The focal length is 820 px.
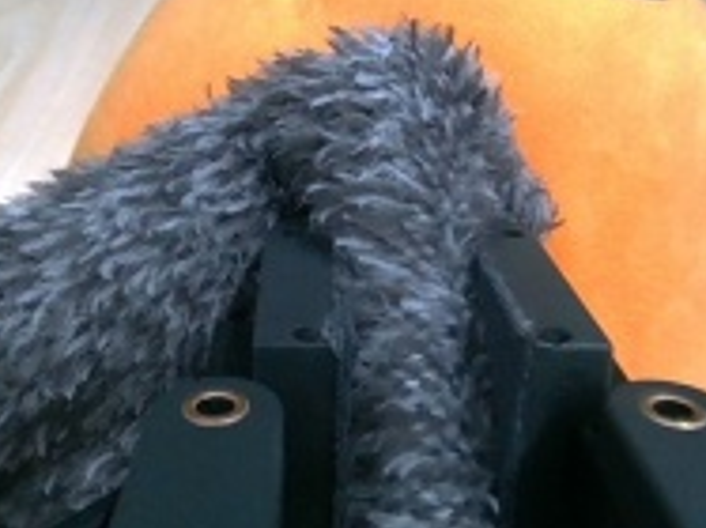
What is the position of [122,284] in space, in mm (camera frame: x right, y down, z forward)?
(-24, 2, 84)

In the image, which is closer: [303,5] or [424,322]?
[424,322]

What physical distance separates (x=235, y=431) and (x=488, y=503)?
0.088ft

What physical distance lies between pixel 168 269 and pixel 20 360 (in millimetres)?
17

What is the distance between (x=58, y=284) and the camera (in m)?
0.082

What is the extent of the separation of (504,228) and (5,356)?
5.4 cm

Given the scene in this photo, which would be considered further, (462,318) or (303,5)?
(303,5)

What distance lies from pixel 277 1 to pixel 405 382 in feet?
0.216

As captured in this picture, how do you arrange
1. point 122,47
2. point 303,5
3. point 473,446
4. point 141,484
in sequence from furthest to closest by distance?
point 122,47 > point 303,5 > point 473,446 > point 141,484

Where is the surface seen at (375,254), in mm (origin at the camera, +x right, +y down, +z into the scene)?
(2, -1, 85)

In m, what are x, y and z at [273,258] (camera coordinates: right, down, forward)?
(-0.008, -0.001, 0.085)

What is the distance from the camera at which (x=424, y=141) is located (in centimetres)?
8.8

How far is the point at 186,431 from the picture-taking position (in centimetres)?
6.6

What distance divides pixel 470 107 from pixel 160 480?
0.180 feet

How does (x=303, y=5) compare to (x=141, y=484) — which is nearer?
(x=141, y=484)

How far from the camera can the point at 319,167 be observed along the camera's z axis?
0.284ft

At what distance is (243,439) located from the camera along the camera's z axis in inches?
2.57

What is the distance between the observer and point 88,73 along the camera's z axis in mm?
240

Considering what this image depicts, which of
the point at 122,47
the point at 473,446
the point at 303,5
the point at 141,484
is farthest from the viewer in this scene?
the point at 122,47

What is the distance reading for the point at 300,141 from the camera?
8.8 centimetres

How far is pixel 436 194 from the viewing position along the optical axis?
0.087 m

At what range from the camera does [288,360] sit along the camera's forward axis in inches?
2.90
